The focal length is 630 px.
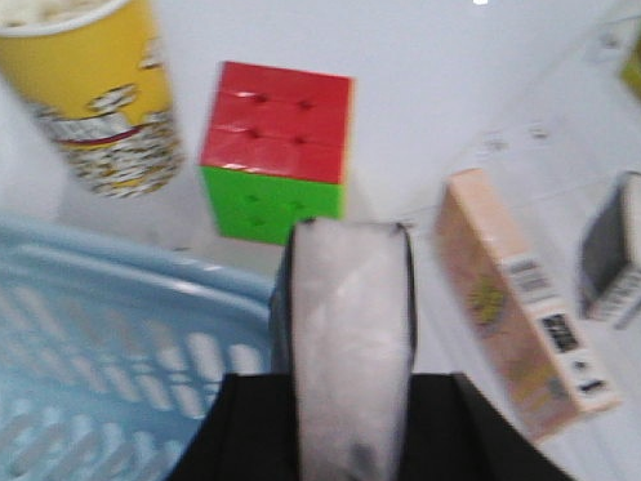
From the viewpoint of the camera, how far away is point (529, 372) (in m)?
0.363

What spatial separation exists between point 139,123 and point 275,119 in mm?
86

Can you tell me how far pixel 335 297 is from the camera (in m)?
0.098

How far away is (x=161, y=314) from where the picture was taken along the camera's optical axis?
0.256m

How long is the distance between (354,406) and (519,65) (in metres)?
0.526

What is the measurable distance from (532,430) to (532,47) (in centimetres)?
34.7

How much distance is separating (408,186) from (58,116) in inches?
9.80

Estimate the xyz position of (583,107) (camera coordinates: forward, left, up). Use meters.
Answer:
(0.537, -0.222, 0.112)

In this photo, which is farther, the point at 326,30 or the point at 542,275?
the point at 326,30

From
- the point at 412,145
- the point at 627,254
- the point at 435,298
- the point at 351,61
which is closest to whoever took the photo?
the point at 627,254

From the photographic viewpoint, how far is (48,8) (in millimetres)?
365

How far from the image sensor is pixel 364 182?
19.34 inches

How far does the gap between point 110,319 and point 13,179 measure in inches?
10.19

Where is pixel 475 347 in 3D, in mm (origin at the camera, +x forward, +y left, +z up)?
(425, -104, -72)

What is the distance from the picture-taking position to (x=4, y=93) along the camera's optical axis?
0.517 meters

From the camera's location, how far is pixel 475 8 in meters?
0.591

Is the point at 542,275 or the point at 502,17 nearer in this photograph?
the point at 542,275

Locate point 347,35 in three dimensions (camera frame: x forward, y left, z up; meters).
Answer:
(0.567, -0.024, 0.181)

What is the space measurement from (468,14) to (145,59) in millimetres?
335

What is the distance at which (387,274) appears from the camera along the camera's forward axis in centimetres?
9.9

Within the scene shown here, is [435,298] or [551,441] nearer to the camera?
[551,441]

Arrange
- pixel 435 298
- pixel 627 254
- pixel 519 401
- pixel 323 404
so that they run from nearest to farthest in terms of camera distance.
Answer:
pixel 323 404, pixel 627 254, pixel 519 401, pixel 435 298

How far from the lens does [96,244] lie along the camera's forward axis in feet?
0.800
